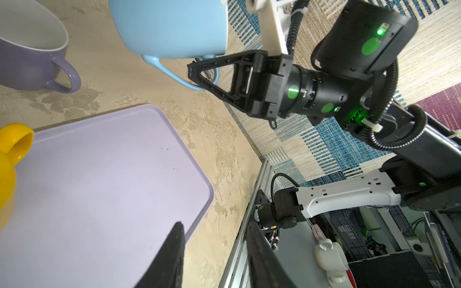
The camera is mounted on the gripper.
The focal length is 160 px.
Prompt: With fake shallow focus locked on the nearest part of the scene, which of the lilac mug at (34, 36) or the light-blue ceramic mug at (175, 29) would look crisper?
A: the light-blue ceramic mug B: the lilac mug
Response: A

Prompt: To tow the lilac mug at (34, 36) toward the nearer side edge of the picture, do you pull it right?
A: yes B: no
Response: B

Prompt: Suppose the lilac mug at (34, 36) and the light-blue ceramic mug at (175, 29) were shifted, keeping their distances from the camera, so it looked straight through both. Which would be at the back, the light-blue ceramic mug at (175, 29) or the lilac mug at (34, 36)?
A: the lilac mug B: the light-blue ceramic mug
Response: A

Prompt: Would a coin placed midway between the lilac mug at (34, 36) and the light-blue ceramic mug at (175, 29) be on the left of the light-blue ceramic mug at (175, 29) in the photo?
A: no B: yes
Response: B

